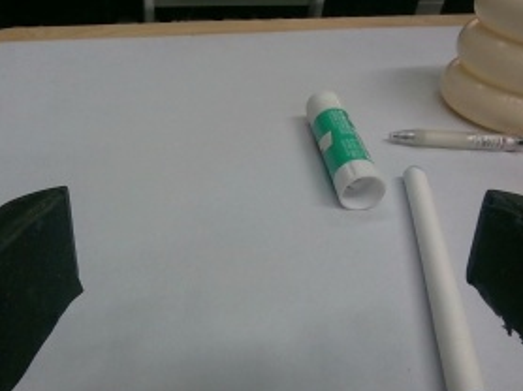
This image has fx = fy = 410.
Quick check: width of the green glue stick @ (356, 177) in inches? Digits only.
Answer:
1
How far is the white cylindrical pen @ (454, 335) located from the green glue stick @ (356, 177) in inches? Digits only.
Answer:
3
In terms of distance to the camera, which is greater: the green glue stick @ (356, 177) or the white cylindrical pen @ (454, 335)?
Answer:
green glue stick
